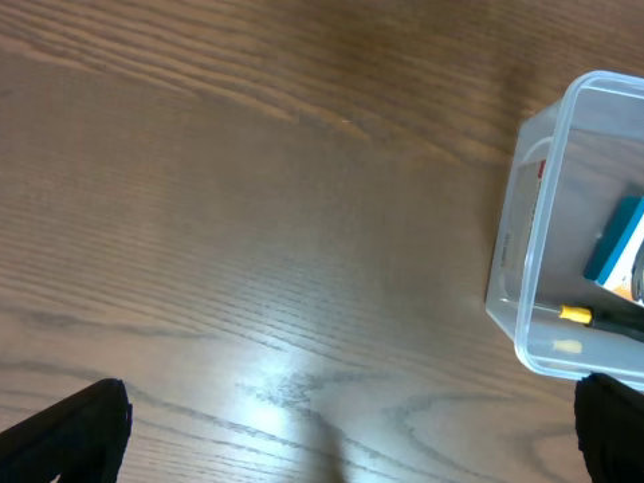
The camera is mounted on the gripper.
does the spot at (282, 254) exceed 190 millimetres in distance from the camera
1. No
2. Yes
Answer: 2. Yes
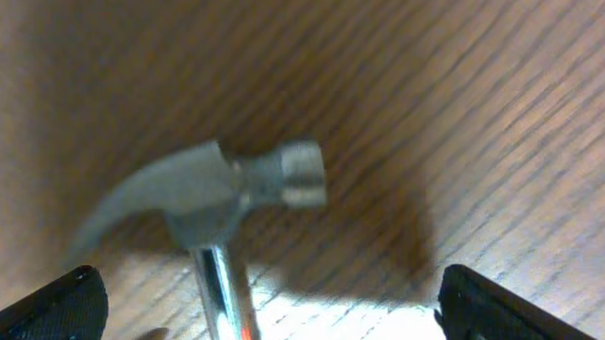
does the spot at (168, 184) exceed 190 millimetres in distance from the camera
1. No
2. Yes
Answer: 1. No
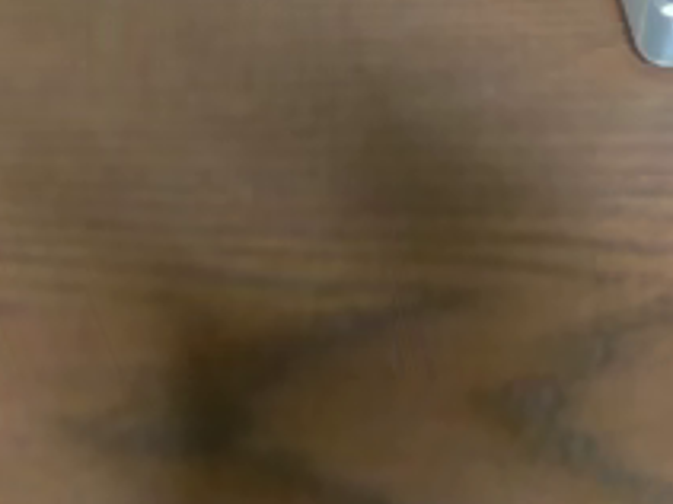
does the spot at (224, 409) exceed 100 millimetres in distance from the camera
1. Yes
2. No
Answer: 1. Yes
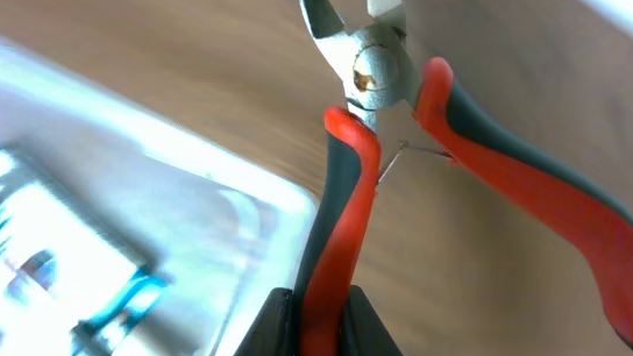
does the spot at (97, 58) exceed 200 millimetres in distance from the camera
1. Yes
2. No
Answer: 1. Yes
